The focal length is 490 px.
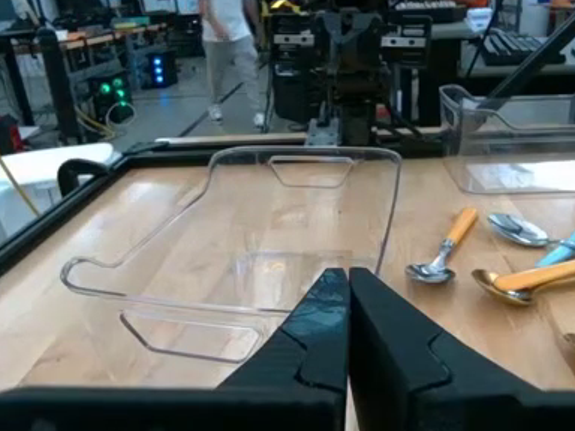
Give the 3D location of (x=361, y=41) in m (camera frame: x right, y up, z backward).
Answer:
(0.079, 0.187, -0.516)

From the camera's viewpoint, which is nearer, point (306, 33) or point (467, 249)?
point (467, 249)

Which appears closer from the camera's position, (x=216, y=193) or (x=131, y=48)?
(x=216, y=193)

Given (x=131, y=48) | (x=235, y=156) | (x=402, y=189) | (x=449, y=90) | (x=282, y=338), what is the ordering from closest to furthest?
(x=282, y=338) → (x=402, y=189) → (x=449, y=90) → (x=235, y=156) → (x=131, y=48)

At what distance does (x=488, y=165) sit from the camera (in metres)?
0.587

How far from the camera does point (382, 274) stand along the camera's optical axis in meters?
0.445

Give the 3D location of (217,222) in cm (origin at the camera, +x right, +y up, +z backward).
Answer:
(-8.2, -0.8, -57.8)

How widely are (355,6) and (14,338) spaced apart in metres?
0.477

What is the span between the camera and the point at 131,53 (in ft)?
15.004

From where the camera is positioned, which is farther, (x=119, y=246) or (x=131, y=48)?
(x=131, y=48)

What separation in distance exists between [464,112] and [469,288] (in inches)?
9.52

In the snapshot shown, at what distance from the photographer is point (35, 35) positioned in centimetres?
355.1

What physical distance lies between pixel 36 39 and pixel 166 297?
368.6 centimetres

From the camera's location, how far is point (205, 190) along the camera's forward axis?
2.179ft

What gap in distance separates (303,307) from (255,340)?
0.301 metres

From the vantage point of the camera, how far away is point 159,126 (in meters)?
3.670

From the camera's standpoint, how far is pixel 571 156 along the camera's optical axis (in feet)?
1.938

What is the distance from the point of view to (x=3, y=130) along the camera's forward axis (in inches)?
134.63

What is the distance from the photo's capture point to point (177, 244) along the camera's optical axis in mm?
533

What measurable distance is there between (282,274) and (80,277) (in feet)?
0.663

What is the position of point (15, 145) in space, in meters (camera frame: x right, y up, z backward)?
(-1.942, 0.499, -3.491)

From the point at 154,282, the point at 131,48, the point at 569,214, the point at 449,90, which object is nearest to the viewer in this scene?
the point at 154,282

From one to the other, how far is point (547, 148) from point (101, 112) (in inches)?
159.22
